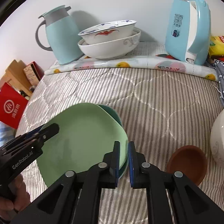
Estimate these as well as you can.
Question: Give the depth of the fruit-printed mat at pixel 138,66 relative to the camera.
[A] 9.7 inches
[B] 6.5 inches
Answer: [A] 9.7 inches

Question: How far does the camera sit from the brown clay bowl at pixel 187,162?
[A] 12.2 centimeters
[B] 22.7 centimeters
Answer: [A] 12.2 centimeters

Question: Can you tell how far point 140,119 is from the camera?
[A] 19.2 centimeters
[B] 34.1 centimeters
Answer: [A] 19.2 centimeters

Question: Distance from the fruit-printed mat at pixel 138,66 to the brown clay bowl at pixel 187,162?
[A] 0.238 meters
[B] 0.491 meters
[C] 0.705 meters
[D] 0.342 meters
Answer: [A] 0.238 meters

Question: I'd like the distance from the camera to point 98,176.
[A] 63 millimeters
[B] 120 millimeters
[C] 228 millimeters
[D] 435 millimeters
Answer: [A] 63 millimeters

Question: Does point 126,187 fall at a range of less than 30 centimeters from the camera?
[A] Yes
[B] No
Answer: [A] Yes

